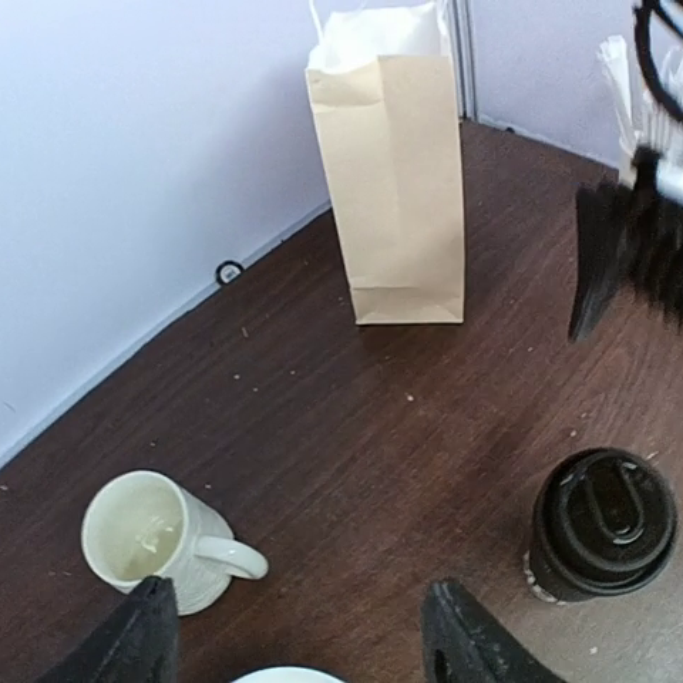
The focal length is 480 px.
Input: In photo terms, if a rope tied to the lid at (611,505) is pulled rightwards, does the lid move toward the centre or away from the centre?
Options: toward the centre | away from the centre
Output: away from the centre
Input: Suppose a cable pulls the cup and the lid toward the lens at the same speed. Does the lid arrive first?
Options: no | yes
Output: yes
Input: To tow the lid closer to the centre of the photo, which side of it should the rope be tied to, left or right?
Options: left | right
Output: left
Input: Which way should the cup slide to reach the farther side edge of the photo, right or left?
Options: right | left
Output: right
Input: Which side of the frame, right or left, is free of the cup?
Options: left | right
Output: right
